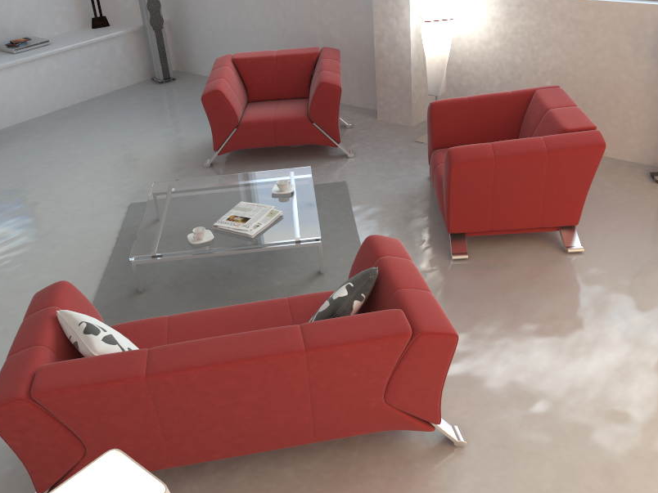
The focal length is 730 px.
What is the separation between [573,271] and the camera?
173 inches

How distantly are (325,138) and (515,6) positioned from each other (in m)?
1.83

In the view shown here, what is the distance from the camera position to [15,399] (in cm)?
261

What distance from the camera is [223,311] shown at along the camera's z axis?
357 centimetres

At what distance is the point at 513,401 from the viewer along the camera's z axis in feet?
11.4

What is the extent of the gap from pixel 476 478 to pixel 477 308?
1.23 meters

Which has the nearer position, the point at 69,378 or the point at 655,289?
the point at 69,378

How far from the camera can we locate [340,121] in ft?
22.7

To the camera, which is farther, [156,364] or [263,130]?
[263,130]

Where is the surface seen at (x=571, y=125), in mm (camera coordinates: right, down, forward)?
(1485, -743, 4446)

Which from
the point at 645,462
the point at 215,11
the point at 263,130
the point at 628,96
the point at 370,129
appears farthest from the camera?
the point at 215,11

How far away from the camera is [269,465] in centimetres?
322

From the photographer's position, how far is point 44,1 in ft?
26.4

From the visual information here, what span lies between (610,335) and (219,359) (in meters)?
2.18

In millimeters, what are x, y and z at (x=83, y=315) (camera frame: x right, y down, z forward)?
(-1050, 296, 3092)

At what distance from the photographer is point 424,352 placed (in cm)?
283

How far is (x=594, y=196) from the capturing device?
519cm

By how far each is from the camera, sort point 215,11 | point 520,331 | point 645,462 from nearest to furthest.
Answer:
point 645,462, point 520,331, point 215,11

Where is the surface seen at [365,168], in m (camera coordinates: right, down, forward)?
(0.30, -0.64, 5.91)

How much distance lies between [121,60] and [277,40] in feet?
6.58

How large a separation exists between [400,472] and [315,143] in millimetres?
3453

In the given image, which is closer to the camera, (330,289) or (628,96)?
(330,289)

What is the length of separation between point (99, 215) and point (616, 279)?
368cm
